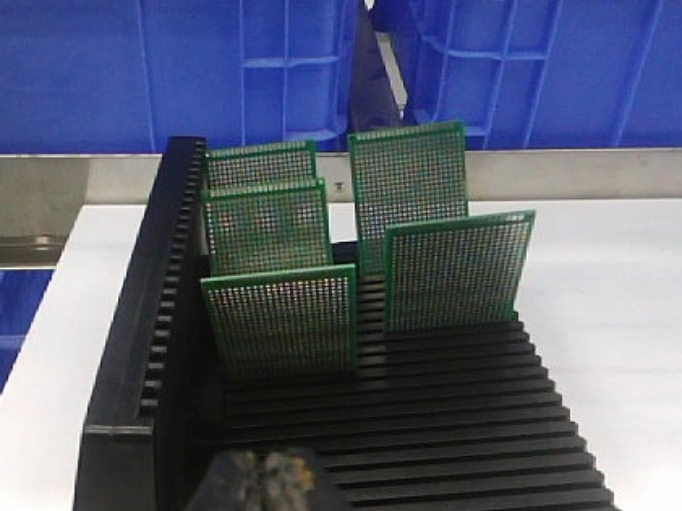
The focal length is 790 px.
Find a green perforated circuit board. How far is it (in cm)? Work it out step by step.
Location: (456, 270)
Edges: (386, 279), (523, 264)
Apparent span = sqrt((523 - 386)**2 + (279 - 264)**2) = 138 px
Physical span ~ 6.2 cm
Distance = focal length * physical span / apparent span = 790 * 6.2 / 138 = 35.5 cm
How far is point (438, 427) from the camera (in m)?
0.326
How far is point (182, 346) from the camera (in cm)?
29.7
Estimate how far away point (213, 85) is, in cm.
54.3
